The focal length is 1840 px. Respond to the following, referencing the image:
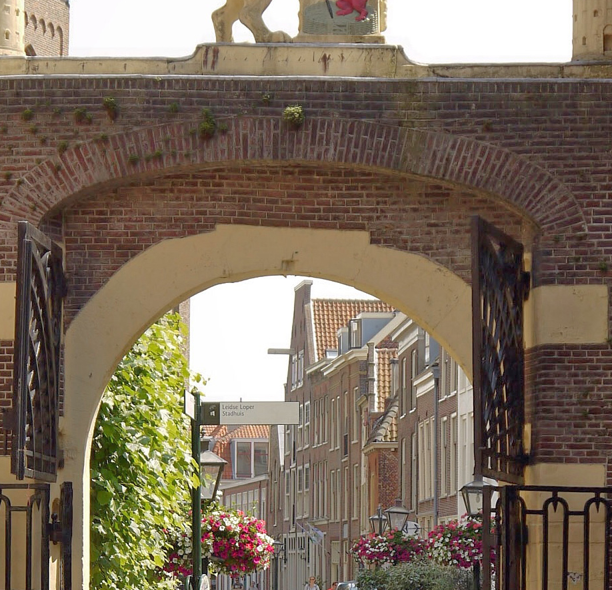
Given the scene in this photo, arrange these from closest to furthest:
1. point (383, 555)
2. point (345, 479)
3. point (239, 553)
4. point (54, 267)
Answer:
point (54, 267) → point (239, 553) → point (383, 555) → point (345, 479)

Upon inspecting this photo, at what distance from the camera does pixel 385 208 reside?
13.0 m

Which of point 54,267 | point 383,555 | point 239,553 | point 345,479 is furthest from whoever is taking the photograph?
point 345,479

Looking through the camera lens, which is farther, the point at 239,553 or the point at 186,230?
the point at 239,553

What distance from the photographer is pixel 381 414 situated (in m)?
62.6

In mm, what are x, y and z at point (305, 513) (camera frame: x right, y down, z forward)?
(-41, 9452, 79240)

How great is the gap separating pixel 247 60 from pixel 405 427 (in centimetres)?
4284

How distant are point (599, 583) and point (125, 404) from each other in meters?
5.26

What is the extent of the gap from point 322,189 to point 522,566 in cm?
302

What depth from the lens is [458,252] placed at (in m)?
13.0

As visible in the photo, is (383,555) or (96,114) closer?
(96,114)

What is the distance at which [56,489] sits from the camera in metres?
12.5

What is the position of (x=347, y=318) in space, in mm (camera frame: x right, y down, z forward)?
(1791, 1021, 79327)

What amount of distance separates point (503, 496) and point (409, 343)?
1695 inches

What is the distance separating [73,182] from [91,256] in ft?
2.04

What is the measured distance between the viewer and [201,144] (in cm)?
1251

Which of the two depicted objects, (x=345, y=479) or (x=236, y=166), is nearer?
(x=236, y=166)

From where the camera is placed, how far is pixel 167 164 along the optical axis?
493 inches

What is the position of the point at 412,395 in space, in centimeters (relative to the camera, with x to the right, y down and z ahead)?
(311, 294, 5400)

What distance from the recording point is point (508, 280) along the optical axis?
1231 centimetres

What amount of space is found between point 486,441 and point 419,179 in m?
2.26

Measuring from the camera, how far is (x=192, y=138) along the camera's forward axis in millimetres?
12500

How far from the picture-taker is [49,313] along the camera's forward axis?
12.1m
